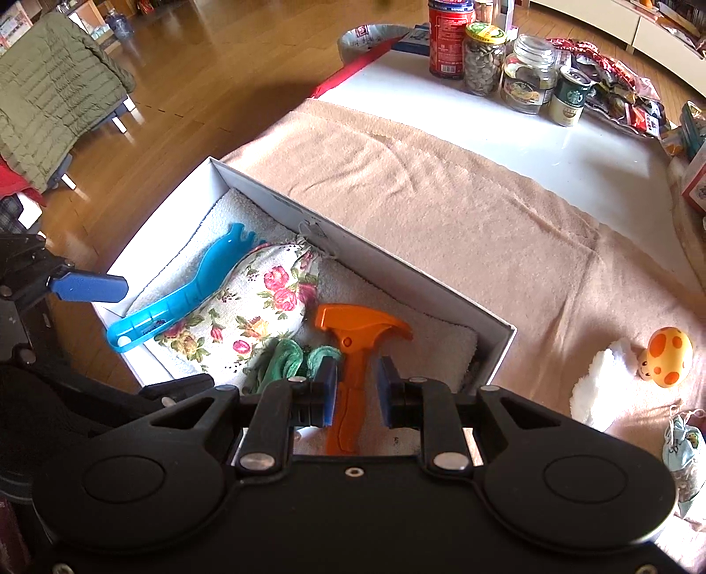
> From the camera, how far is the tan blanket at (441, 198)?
The camera is 0.338 m from the tan blanket at (441, 198).
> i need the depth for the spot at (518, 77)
I'd estimate 0.344 m.
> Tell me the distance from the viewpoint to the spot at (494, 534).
0.039 m or so.
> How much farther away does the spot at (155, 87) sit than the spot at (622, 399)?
Close to 1.108 m.
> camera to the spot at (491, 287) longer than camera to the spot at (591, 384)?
Yes.
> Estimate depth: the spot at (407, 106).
That's 0.410 m.
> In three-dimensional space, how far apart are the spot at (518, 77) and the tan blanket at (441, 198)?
Straight line: 0.238 m.
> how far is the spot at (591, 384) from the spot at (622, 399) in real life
Roughly 0.054 m.
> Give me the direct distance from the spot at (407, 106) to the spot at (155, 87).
I'd say 1.790 m.
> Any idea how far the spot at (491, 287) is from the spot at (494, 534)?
roughly 0.280 m
